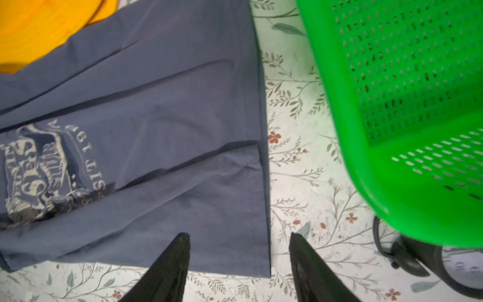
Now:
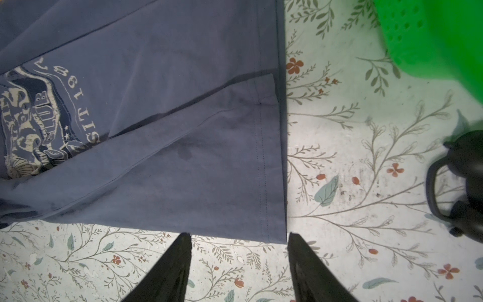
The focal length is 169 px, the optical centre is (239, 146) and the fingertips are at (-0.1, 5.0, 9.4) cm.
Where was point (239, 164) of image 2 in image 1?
[231, 212]
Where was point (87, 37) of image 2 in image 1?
[100, 106]
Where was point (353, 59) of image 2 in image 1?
[317, 135]
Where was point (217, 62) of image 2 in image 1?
[213, 130]
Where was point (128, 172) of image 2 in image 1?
[134, 220]
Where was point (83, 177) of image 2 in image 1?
[90, 223]
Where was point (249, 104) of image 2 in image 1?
[239, 166]
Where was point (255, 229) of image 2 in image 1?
[245, 267]
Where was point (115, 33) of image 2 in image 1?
[125, 102]
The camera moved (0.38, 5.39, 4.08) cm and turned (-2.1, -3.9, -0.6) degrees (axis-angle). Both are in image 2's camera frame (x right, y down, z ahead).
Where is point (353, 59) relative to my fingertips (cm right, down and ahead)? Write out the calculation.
Match in image 1: (317, 135)
Lens distortion: small
With the camera's turn undone = (317, 135) rotated by (2.1, 3.9, 0.6) degrees = (332, 129)
Shift in y = 129 − 59 = 70 px
Pixels from centre = 129 − 146 = -17 px
Depth = (focal length × move down − pixels from centre × move ahead) / shift = (169 × 5.39 − (-17) × 4.08) / 70 = (910.91 − (-69.36)) / 70 = 980.27 / 70 = 14.0 cm
Right of the camera ≈ 9.4 cm
Down from the camera ≈ -6.8 cm
From the fingertips = (right, down, depth) − fingertips = (9.4, -6.8, 14.0) − (-0.1, 5.0, 9.4) = (9.5, -11.8, 4.6) cm
Is that point where the fingertips would close? no
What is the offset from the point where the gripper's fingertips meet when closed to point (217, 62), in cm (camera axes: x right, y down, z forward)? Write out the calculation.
Match in image 1: (213, 130)
Lens distortion: small
With the camera's turn undone = (213, 130) rotated by (2.1, 3.9, 0.6) degrees = (225, 124)
Shift in y = 124 − 62 = 62 px
Pixels from centre = 124 − 146 = -22 px
Depth = (focal length × move down − pixels from centre × move ahead) / shift = (169 × 5.39 − (-22) × 4.08) / 62 = (910.91 − (-89.76)) / 62 = 1000.67 / 62 = 16.1 cm
Right of the camera ≈ -2.1 cm
Down from the camera ≈ -7.6 cm
From the fingertips = (right, down, depth) − fingertips = (-2.1, -7.6, 16.1) − (-0.1, 5.0, 9.4) = (-2.0, -12.6, 6.7) cm
Is that point where the fingertips would close? no
